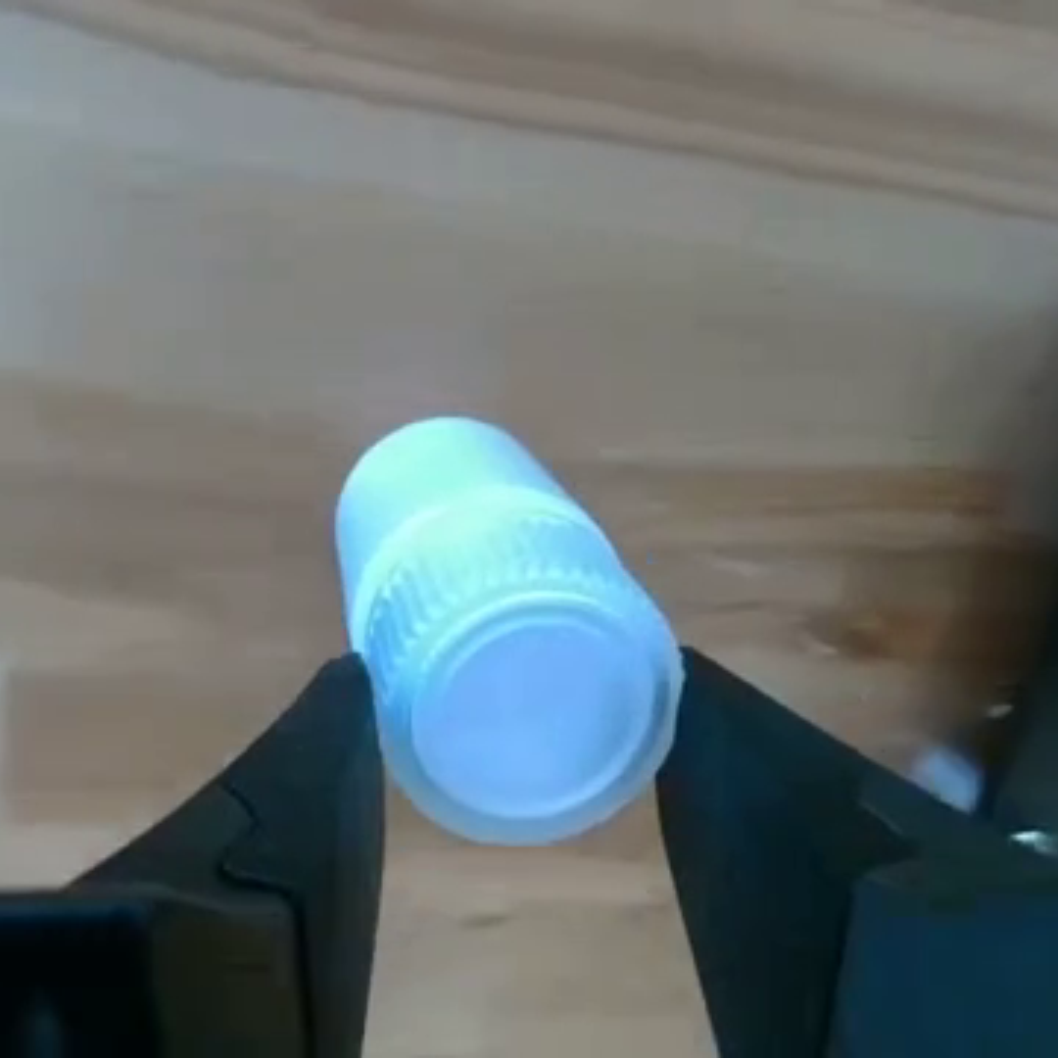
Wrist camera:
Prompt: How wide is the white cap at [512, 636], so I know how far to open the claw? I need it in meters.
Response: Just about 0.029 m.

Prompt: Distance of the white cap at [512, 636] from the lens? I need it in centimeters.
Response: Depth: 9.3 cm.

